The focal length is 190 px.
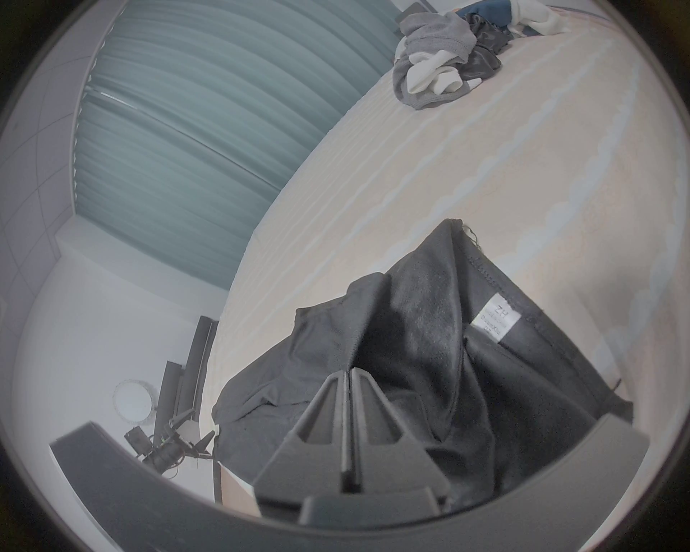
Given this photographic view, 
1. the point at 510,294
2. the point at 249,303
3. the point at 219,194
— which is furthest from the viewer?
the point at 219,194

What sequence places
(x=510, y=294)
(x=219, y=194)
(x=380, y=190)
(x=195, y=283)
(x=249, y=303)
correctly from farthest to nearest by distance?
(x=195, y=283), (x=219, y=194), (x=249, y=303), (x=380, y=190), (x=510, y=294)

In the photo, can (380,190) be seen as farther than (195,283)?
No

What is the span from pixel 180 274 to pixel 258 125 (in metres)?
1.950

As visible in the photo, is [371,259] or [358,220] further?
[358,220]

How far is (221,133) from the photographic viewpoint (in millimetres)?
1042

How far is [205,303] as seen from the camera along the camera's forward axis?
1991 millimetres

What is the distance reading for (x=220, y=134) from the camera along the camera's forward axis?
1050 millimetres

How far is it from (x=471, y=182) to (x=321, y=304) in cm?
19.6

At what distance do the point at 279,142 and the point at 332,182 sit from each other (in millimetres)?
1202

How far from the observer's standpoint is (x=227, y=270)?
2039 mm

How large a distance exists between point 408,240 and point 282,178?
1553 mm

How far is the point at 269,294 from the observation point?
1.364 feet

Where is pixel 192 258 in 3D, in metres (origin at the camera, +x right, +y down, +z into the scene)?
(-1.777, -0.208, 1.800)

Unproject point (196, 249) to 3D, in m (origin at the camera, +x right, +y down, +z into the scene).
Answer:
(-1.662, -0.300, 1.736)

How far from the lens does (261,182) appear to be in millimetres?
1381

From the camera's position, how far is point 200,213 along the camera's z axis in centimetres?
147.5

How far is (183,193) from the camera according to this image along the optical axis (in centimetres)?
129.9

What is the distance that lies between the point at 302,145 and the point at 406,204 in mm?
1433

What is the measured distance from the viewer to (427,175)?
0.178 metres

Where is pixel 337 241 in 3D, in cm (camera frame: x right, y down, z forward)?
(-1.1, -5.0, 26.7)

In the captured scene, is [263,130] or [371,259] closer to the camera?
[371,259]

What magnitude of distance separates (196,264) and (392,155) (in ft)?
8.094
